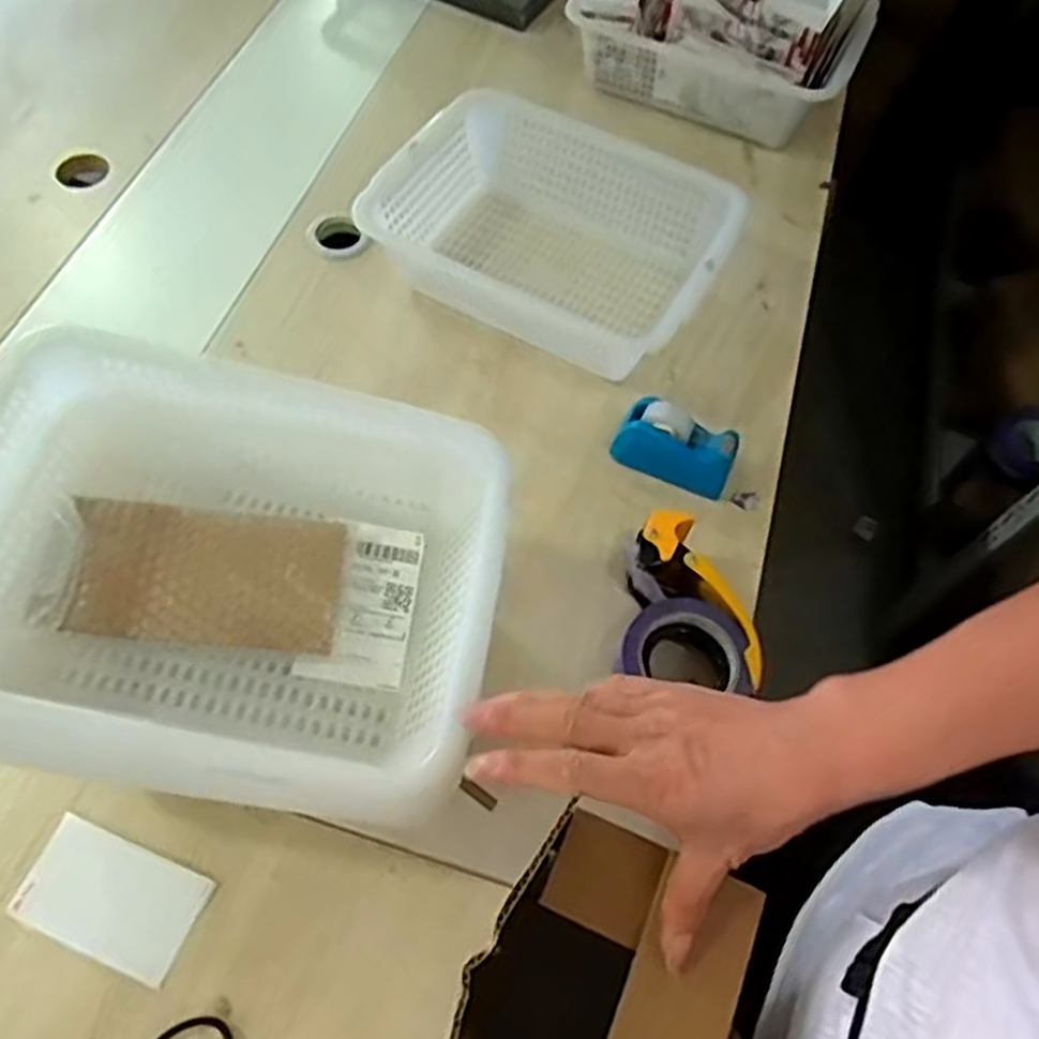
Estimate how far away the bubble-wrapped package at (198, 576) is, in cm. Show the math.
Opposite edges: (70, 564), (342, 593)
Actual size ≈ 19.4 cm
Size in the image = √((342 - 70)² + (593 - 564)²) = 274 px
Focal length ≈ 820 px
Distance from the camera = focal length × actual size / size in the image = 820 × 19.4 / 274 = 58.1 cm
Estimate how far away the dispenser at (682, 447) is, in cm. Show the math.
Opposite edges: (621, 424), (733, 469)
Actual size ≈ 11.7 cm
Size in the image = √((733 - 621)² + (469 - 424)²) = 121 px
Distance from the camera = focal length × actual size / size in the image = 820 × 11.7 / 121 = 79.3 cm
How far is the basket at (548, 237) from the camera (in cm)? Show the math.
Opposite edges: (393, 155), (703, 297)
Actual size ≈ 37.2 cm
Size in the image = √((703 - 393)² + (297 - 155)²) = 341 px
Distance from the camera = focal length × actual size / size in the image = 820 × 37.2 / 341 = 89.5 cm
